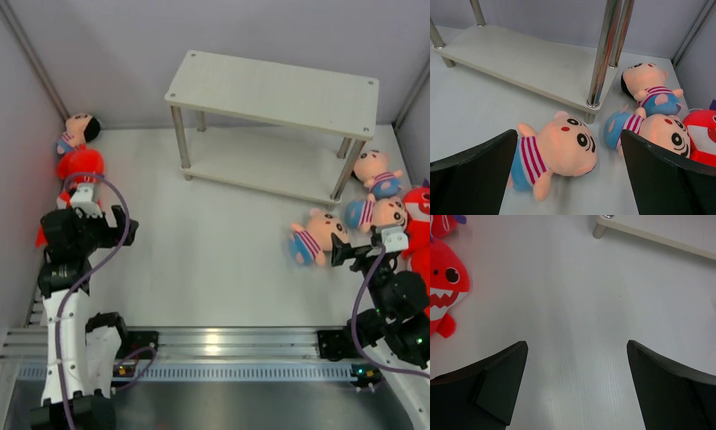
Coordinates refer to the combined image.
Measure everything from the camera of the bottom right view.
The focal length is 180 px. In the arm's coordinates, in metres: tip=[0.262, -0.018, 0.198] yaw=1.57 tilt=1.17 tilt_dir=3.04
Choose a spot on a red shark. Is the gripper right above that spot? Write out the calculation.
Red shark: at (443, 286)
Spot straight below the gripper: (555, 361)
Offset right in the picture ≈ -0.168 m
Offset up in the picture ≈ 0.095 m
Picture right, in the arm's axes = (cos(yaw), sin(yaw)) = (cos(1.57), sin(1.57)) = (0.001, 1.000)
Picture up, in the arm's axes = (-sin(yaw), cos(yaw)) = (-1.000, 0.001)
Move = offset right × picture right + offset up × picture up = -0.168 × (0.001, 1.000) + 0.095 × (-1.000, 0.001) = (-0.095, -0.168) m
New position = tip + move = (0.262, -0.018) + (-0.095, -0.168) = (0.167, -0.186) m
Distance to move = √((-0.095)² + (-0.168)²) = 0.193 m
Lined up (within 0.02 m)? 0.193 ≥ 0.02, so no
